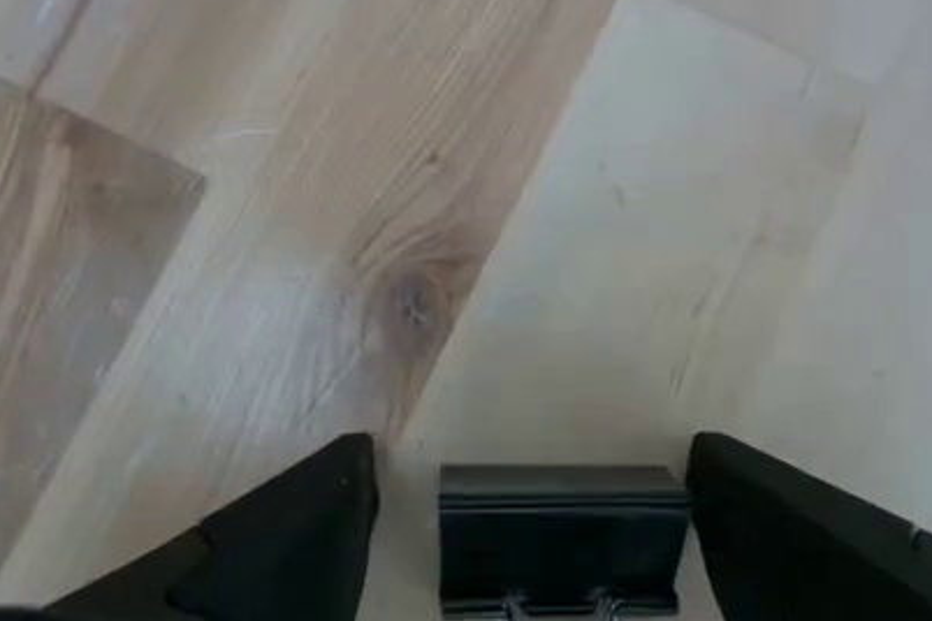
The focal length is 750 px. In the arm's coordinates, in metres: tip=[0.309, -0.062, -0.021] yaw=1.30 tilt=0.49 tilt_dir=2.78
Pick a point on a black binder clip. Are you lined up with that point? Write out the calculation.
Black binder clip: pixel (562, 531)
Going straight down, the gripper lands at: (538, 472)
Offset right in the picture ≈ 0.001 m
Offset up in the picture ≈ -0.007 m
Picture right, in the arm's axes = (cos(yaw), sin(yaw)) = (cos(1.30), sin(1.30)) = (0.267, 0.964)
Picture up, in the arm's axes = (-sin(yaw), cos(yaw)) = (-0.964, 0.267)
Move = offset right × picture right + offset up × picture up = 0.001 × (0.267, 0.964) + (-0.007) × (-0.964, 0.267) = (0.007, -0.001) m
New position = tip + move = (0.309, -0.062) + (0.007, -0.001) = (0.316, -0.063) m
Length of the move = √(0.007² + (-0.001)²) = 0.007 m
Lined up (within 0.02 m)? 0.007 < 0.02, so yes
